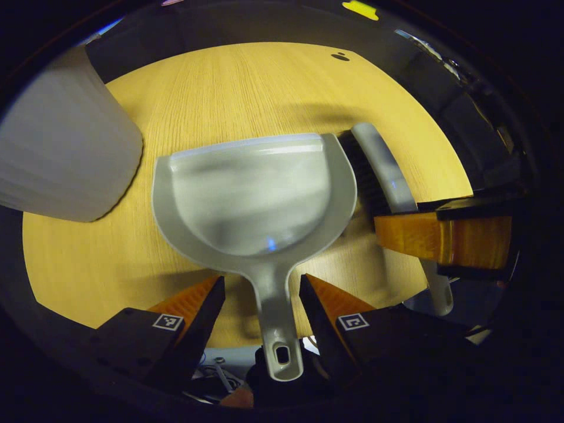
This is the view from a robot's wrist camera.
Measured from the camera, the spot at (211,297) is one hundred four millimetres away.
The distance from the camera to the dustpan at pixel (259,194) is one hundred sixty-nine millimetres.
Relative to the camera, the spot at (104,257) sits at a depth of one hundred forty-seven millimetres.
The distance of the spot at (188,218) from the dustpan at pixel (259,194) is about seventy millimetres.
